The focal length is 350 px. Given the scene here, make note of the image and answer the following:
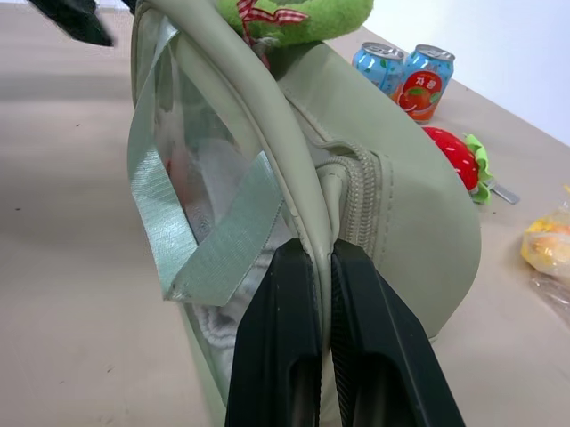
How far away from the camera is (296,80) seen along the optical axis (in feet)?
0.505

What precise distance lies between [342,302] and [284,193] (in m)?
0.034

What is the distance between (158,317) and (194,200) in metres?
0.087

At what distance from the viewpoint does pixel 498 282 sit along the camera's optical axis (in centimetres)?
29.0

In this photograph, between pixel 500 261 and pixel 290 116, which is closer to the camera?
pixel 290 116

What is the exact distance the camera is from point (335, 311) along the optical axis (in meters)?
0.075

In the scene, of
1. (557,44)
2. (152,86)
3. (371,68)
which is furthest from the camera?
(557,44)

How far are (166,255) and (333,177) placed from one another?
0.324ft

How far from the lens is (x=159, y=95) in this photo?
0.611ft

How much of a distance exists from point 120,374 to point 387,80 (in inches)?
15.65

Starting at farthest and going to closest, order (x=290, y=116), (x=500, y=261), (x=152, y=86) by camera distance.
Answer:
(x=500, y=261), (x=152, y=86), (x=290, y=116)

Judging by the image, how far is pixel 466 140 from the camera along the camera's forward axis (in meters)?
0.381

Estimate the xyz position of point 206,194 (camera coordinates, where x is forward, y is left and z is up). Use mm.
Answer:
(170, 36, 10)

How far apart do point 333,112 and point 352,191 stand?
0.051 meters

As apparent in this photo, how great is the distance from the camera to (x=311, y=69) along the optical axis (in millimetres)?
153

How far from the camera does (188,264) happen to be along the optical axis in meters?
0.120

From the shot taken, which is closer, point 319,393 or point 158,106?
point 319,393

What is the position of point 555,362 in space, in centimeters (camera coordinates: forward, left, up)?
(24.1, -19.0, -10.3)

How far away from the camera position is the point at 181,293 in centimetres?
12.4

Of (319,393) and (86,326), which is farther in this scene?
(86,326)

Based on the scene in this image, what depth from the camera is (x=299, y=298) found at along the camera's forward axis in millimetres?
68

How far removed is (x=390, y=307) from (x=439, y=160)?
2.76 inches

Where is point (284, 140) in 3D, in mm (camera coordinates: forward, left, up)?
(98, -1, 21)
